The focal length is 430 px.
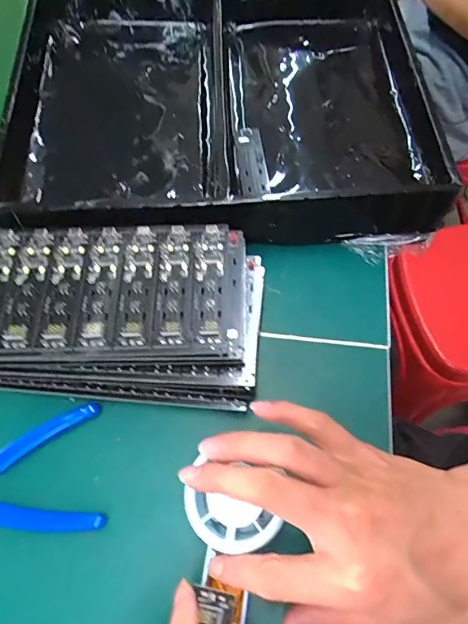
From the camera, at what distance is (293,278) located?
0.369m

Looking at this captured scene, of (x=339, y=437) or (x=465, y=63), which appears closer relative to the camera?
(x=339, y=437)

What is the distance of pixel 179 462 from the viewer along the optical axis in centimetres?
31.2

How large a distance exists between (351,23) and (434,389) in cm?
52.8

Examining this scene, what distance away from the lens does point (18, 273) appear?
0.307 meters

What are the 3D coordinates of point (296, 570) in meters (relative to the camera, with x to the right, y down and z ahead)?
(0.030, 0.123, 0.208)

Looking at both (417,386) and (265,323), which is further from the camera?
(417,386)

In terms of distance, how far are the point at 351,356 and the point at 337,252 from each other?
0.316 ft

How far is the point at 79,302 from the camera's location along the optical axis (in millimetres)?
294

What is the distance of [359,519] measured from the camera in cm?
20.3

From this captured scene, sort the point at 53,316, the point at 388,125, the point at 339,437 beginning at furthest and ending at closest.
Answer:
the point at 388,125 → the point at 53,316 → the point at 339,437

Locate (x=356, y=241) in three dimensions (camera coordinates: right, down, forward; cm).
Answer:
(11.1, -6.4, 38.1)

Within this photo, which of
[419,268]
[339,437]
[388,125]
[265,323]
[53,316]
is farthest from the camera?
[419,268]

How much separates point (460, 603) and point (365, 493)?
0.059m

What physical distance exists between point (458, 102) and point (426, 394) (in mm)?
510

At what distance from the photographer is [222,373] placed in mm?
288

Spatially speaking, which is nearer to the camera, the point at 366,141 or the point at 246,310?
the point at 246,310

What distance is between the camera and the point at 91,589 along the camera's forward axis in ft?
0.925

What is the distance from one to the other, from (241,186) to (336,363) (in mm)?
169

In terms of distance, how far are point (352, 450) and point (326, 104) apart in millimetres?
334

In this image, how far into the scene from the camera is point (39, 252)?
31.3cm

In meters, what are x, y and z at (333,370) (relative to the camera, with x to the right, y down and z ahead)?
(0.078, 0.046, 0.335)

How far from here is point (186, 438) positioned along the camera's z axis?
31.7cm
